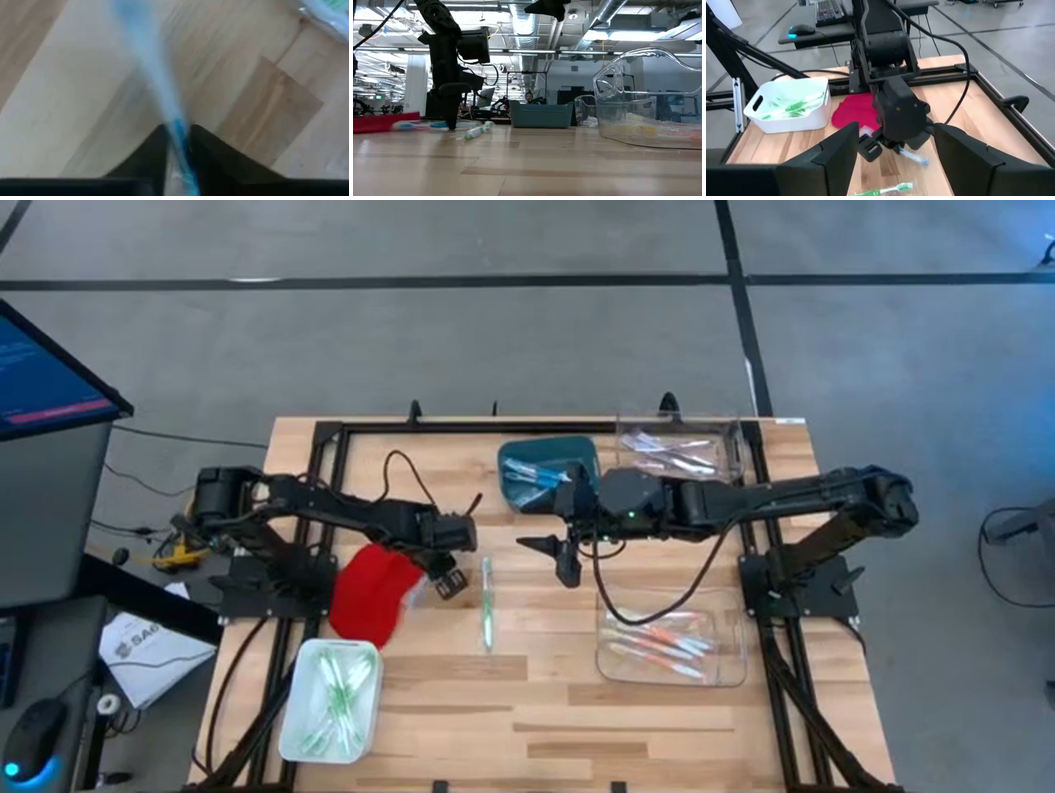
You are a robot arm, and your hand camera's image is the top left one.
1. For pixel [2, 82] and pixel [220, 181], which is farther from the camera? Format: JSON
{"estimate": "pixel [2, 82]"}
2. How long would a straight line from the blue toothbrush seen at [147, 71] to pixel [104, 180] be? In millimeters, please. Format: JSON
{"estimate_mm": 64}
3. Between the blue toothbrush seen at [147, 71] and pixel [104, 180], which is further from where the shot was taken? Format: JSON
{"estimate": "blue toothbrush seen at [147, 71]"}
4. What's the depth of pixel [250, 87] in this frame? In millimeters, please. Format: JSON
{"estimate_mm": 99}
